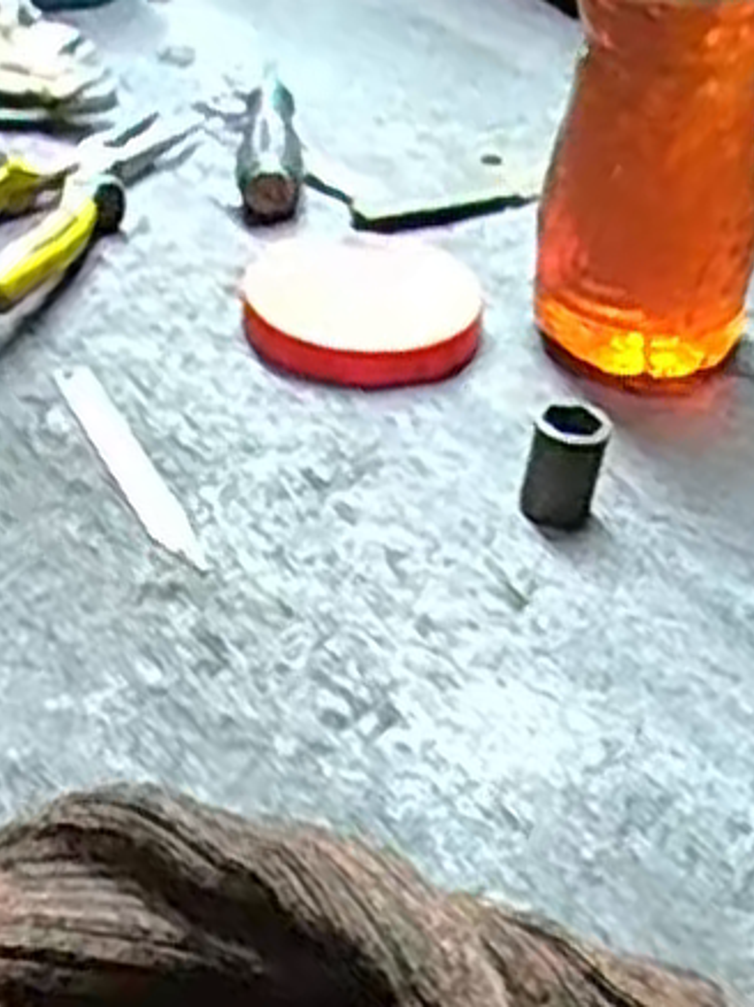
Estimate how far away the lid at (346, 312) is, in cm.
56.9
